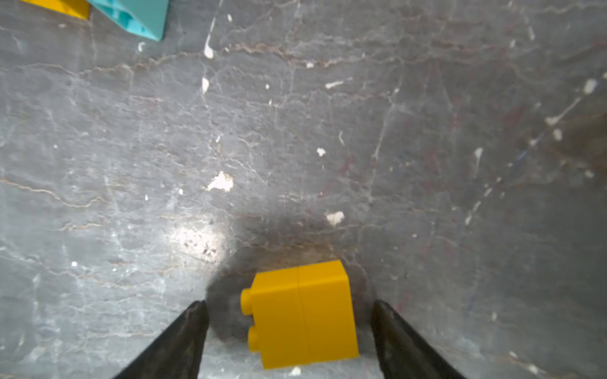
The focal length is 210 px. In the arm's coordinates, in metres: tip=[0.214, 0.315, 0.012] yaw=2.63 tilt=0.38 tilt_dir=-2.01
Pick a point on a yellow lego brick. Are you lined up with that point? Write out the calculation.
Yellow lego brick: at (298, 300)
Spot straight below the gripper: (293, 310)
Error right in the image ≈ 0.002 m
Error up in the image ≈ 0.013 m
Image right, in the arm's axes = (cos(yaw), sin(yaw)) = (cos(2.63), sin(2.63)) = (-0.872, 0.490)
Image up, in the arm's axes = (-sin(yaw), cos(yaw)) = (-0.490, -0.872)
Move = error right × image right + error up × image up = 0.002 × (-0.872, 0.490) + 0.013 × (-0.490, -0.872) = (-0.008, -0.010) m
Goal = tip + move = (0.214, 0.315) + (-0.008, -0.010) = (0.206, 0.305) m
Length of the move = √((-0.008)² + (-0.010)²) = 0.013 m
Lined up (within 0.02 m)? 0.013 < 0.02, so yes
